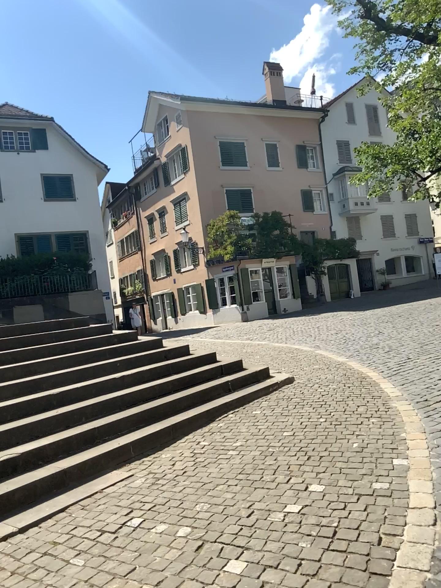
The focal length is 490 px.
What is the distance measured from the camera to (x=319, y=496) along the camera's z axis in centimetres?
312

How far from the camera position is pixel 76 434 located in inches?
177

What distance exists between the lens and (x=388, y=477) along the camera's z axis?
128 inches

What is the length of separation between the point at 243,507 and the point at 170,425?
2.00m

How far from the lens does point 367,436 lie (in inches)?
163

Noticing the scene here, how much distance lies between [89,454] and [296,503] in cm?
202

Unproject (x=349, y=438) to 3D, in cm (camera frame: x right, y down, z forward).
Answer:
(108, 124, 416)

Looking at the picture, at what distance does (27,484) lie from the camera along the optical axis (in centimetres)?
369

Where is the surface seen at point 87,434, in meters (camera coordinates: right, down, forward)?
(-1.25, 1.32, 4.56)

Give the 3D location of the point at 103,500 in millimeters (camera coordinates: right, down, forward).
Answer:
(-832, 1469, 3453)

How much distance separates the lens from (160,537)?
9.26 feet

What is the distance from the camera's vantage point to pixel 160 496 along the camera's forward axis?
11.1 ft

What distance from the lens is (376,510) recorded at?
2848 millimetres

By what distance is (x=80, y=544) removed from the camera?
2.87 metres
